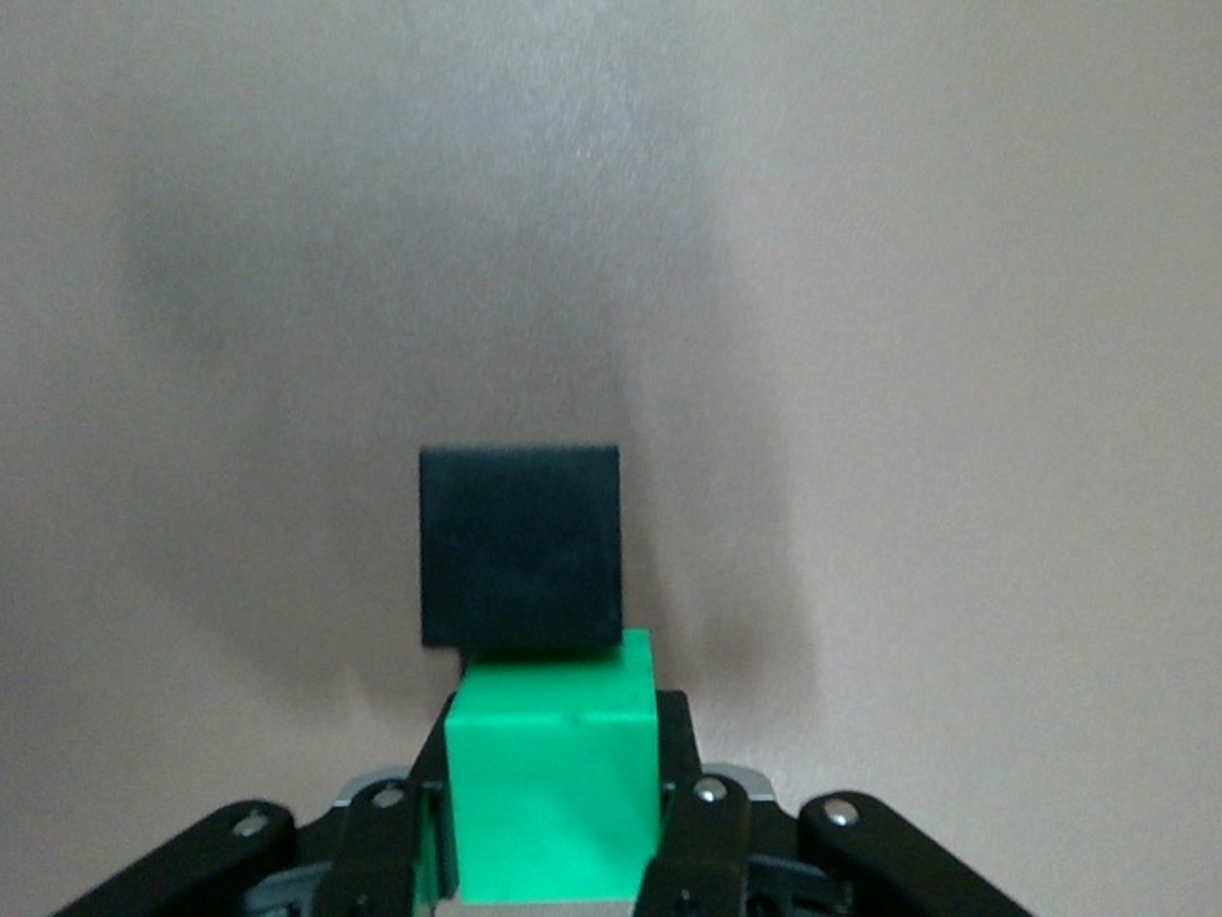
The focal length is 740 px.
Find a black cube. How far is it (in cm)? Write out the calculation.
Position in the image: (518, 545)
Endpoints: (421, 554), (620, 551)
Size in the image = √((620 - 421)² + (554 - 551)²) = 199 px
Physical size ≈ 3.3 cm
Distance = focal length × physical size / size in the image = 740 × 3.3 / 199 = 12.3 cm
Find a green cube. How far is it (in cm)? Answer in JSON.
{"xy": [548, 803], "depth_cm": 11.8}
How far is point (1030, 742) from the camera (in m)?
0.161
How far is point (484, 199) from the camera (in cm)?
16.1
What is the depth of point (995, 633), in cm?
16.2
